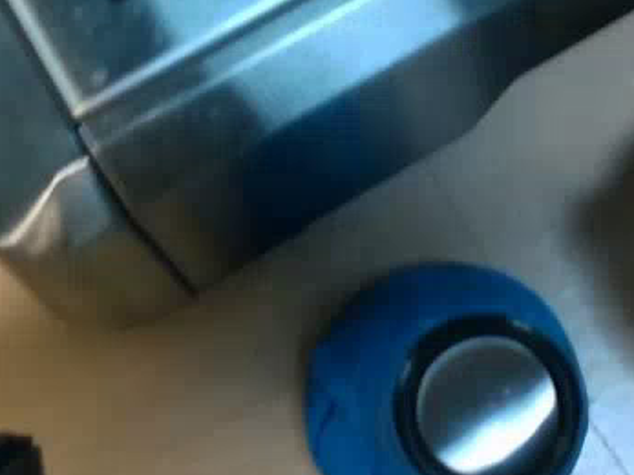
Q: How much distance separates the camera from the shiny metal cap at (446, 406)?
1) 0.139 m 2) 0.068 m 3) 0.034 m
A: 1
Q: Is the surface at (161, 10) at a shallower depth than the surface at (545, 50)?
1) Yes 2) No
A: 1
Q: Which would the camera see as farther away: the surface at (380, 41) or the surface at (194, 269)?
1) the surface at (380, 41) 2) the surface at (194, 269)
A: 2
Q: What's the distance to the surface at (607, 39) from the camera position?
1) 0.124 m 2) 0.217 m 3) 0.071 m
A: 2
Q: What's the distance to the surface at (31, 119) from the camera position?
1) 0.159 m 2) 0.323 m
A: 1
